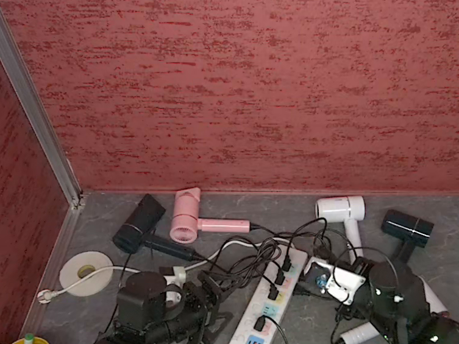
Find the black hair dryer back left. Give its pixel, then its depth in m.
(129, 237), 1.071 m
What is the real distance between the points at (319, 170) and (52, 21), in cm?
70.2
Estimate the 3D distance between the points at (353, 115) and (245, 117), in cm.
25.9
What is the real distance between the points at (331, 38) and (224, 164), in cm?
42.6
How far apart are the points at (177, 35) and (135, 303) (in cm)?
59.7
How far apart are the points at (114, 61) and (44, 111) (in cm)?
23.3
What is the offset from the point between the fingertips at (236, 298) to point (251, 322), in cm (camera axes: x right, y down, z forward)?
2.2, 7.6, 15.8
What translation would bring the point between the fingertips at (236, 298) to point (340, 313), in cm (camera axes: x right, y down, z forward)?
17.5, 1.6, -7.2
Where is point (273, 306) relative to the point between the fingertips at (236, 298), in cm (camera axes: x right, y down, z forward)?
7.1, 4.5, 18.8
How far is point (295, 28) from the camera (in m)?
0.90
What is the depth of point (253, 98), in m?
1.02
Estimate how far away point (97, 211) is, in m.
1.20
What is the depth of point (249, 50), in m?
0.93
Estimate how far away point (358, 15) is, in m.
0.88
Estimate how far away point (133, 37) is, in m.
0.92
